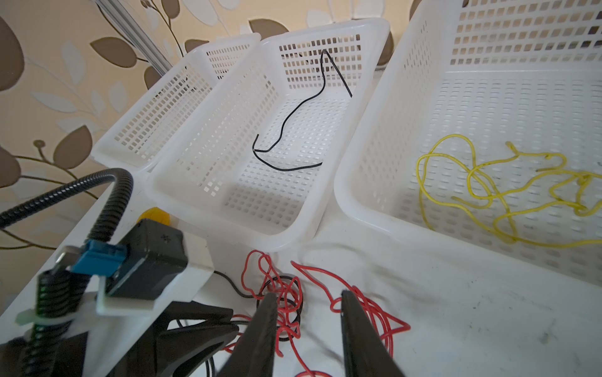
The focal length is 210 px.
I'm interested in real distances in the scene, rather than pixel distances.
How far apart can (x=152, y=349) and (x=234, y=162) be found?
28.6cm

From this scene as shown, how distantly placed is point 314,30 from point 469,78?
25.8 centimetres

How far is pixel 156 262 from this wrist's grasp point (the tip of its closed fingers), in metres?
0.076

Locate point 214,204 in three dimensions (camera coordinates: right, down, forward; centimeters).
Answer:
(-16.0, 3.5, 35.8)

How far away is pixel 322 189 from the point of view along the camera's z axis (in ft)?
0.626

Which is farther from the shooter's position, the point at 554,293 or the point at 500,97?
the point at 500,97

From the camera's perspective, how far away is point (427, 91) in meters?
0.315

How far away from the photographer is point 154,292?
0.374 feet

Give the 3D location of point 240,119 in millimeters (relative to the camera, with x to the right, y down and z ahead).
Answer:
(-126, -111, 395)

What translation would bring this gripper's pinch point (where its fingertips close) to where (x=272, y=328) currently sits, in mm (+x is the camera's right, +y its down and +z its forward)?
(-13, 1, -15)

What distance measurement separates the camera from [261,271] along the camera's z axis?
0.283 meters

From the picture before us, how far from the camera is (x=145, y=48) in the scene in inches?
24.60

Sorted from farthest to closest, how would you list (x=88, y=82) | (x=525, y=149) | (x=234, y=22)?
1. (x=88, y=82)
2. (x=234, y=22)
3. (x=525, y=149)

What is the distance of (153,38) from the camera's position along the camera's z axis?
2.010 ft

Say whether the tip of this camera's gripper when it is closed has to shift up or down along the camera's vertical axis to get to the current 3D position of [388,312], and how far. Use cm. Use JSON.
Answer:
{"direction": "down", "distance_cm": 7.3}

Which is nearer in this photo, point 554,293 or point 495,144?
point 554,293

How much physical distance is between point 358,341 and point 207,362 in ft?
0.866

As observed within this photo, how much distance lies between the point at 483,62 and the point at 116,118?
2.819 feet

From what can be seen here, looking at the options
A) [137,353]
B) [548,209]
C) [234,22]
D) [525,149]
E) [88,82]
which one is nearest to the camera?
[137,353]

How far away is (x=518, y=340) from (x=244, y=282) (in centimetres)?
28.2

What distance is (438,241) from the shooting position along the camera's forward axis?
0.138 m

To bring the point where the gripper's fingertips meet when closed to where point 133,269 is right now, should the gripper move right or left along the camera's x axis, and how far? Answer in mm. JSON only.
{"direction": "left", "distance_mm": 83}

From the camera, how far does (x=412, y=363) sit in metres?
0.189

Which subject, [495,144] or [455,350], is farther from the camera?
[495,144]

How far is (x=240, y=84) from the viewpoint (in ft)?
1.283

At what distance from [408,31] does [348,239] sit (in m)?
0.259

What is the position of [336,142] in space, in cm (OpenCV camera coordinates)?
(2.8, -3.8, 21.3)
